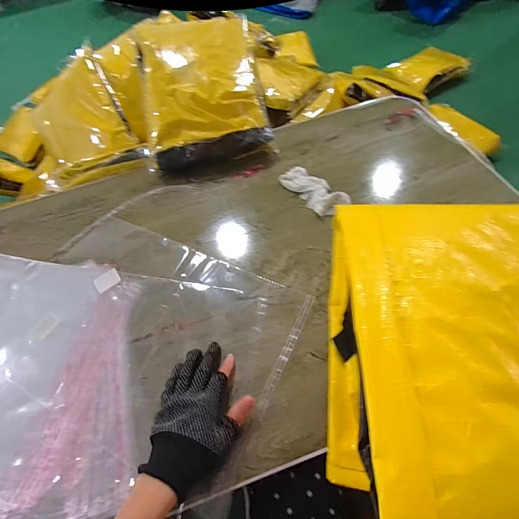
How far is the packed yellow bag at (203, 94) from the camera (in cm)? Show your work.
Opposite edges: (181, 20), (214, 163)
Actual size ~ 30.7 cm
Size in pixels = sqrt((214 - 181)**2 + (163 - 20)**2) = 147 px
Focal length ~ 310 px
Depth = focal length * actual size / size in pixels = 310 * 30.7 / 147 = 64.7 cm
